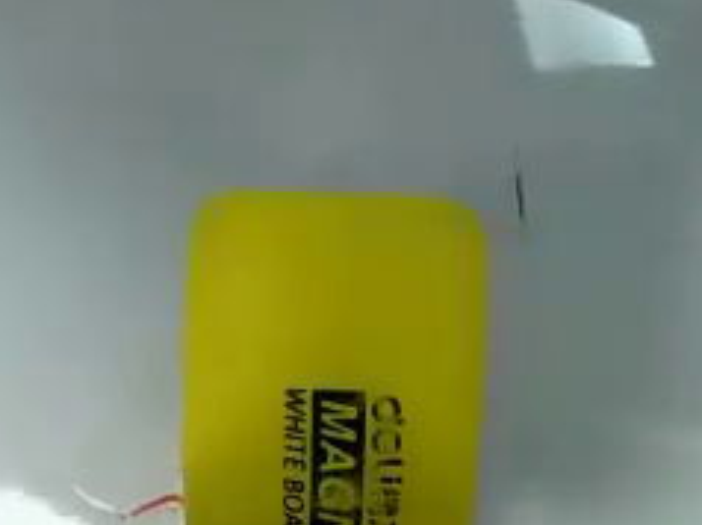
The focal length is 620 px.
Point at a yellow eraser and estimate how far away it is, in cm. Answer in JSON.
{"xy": [334, 367], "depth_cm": 9.1}
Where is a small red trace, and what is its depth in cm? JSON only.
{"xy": [140, 520], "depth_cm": 14.7}
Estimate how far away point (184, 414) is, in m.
0.090
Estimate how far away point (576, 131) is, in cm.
16.9
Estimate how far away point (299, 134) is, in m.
0.163
